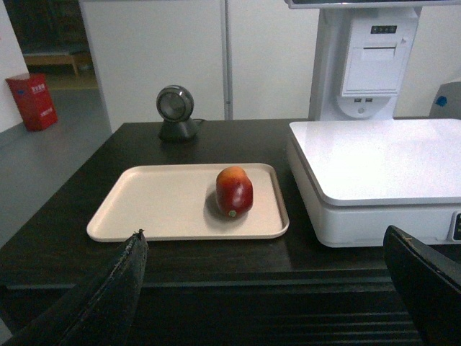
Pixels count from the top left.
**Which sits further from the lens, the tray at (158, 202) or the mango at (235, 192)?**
tray

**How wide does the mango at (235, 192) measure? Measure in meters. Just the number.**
0.057

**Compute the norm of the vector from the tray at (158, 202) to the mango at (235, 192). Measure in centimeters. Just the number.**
15.0

